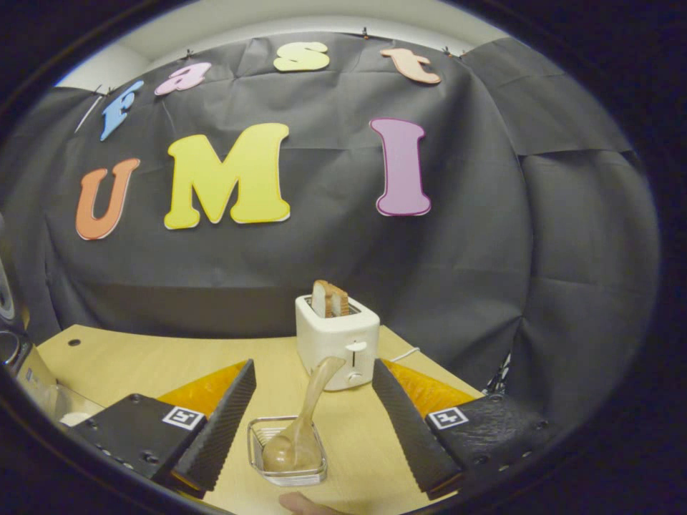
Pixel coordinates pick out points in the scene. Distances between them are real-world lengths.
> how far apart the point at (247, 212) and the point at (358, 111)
~44.9 centimeters
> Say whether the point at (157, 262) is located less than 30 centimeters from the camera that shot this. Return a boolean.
false
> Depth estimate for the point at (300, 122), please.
~54.0 centimeters
